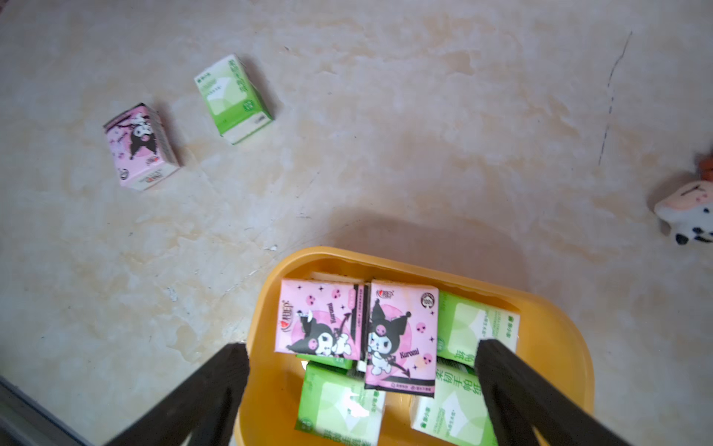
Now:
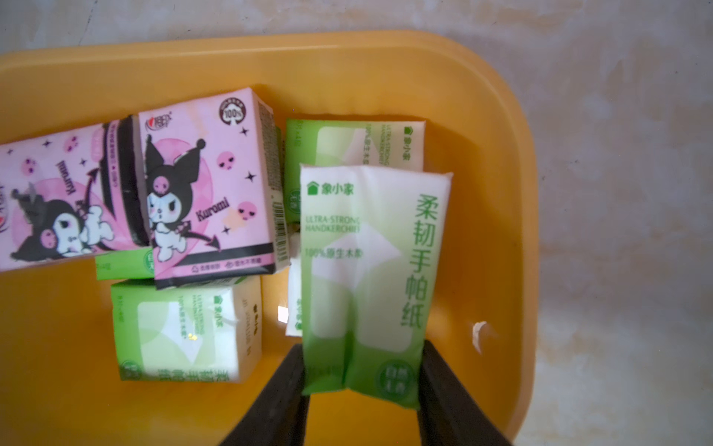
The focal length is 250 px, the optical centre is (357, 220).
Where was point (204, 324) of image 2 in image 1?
[363, 407]
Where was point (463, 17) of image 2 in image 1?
[543, 241]
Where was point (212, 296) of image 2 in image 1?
[372, 391]
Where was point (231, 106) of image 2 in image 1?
[427, 297]
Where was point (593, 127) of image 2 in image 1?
[622, 333]
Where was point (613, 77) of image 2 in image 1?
[637, 303]
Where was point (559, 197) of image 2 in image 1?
[595, 374]
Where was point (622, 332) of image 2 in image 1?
out of view
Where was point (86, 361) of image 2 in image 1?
[278, 410]
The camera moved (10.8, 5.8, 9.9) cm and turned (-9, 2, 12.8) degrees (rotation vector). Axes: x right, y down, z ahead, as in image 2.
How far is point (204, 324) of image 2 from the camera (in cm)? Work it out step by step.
Same point in image 1: (363, 407)
Lens distortion: small, but non-square pixels can throw off triangulation
Estimated depth ≈ 13.4 cm
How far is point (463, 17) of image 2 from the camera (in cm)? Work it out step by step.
Same point in image 1: (543, 241)
Lens distortion: small, but non-square pixels can throw off triangulation
Estimated depth ≈ 15.7 cm
